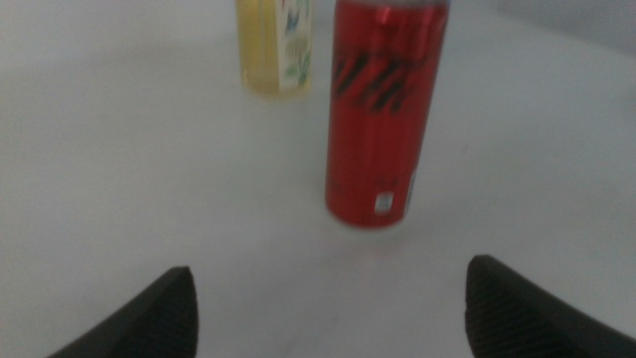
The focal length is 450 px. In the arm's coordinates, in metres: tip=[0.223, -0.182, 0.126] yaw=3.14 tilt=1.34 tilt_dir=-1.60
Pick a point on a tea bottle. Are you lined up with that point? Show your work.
Tea bottle: at (275, 46)
Where the gripper would land if it went straight down: below the image
Error right in the image: about -0.036 m
Error up in the image: about 0.336 m
Image right, in the arm's axes = (cos(yaw), sin(yaw)) = (cos(3.14), sin(3.14)) = (-1.000, 0.002)
Image up, in the arm's axes = (-sin(yaw), cos(yaw)) = (-0.002, -1.000)
Move = error right * image right + error up * image up = -0.036 * (-1.000, 0.002) + 0.336 * (-0.002, -1.000) = (0.035, -0.336) m
New position = tip + move = (0.223, -0.182) + (0.035, -0.336) = (0.258, -0.518) m
Length of the move = sqrt(0.035^2 + (-0.336)^2) = 0.338 m
Lined up (within 0.02 m)? 0.338 >= 0.02, so no
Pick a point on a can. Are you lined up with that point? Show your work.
Can: at (383, 110)
Where the gripper would land if it went straight down: below the image
Error right in the image: about 0.031 m
Error up in the image: about 0.124 m
Image right, in the arm's axes = (cos(yaw), sin(yaw)) = (cos(3.14), sin(3.14)) = (-1.000, 0.002)
Image up, in the arm's axes = (-sin(yaw), cos(yaw)) = (-0.002, -1.000)
Move = error right * image right + error up * image up = 0.031 * (-1.000, 0.002) + 0.124 * (-0.002, -1.000) = (-0.031, -0.124) m
New position = tip + move = (0.223, -0.182) + (-0.031, -0.124) = (0.192, -0.306) m
Length of the move = sqrt((-0.031)^2 + (-0.124)^2) = 0.128 m
Lined up (within 0.02 m)? 0.128 >= 0.02, so no
